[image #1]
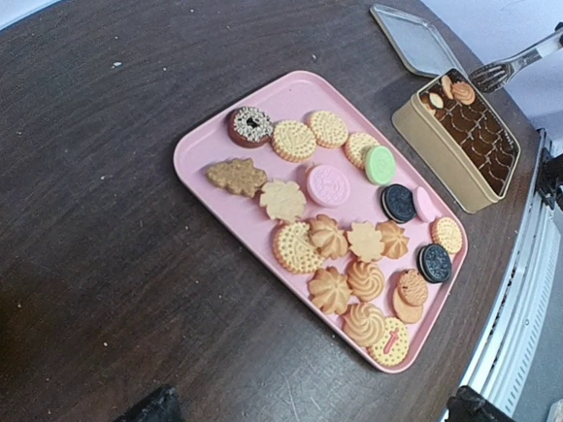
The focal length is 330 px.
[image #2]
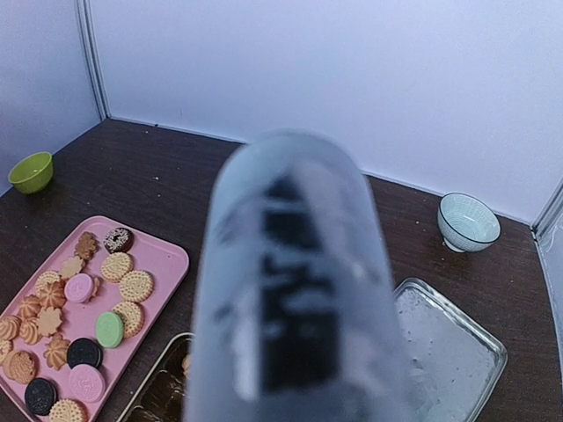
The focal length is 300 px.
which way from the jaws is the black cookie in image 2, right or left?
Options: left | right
left
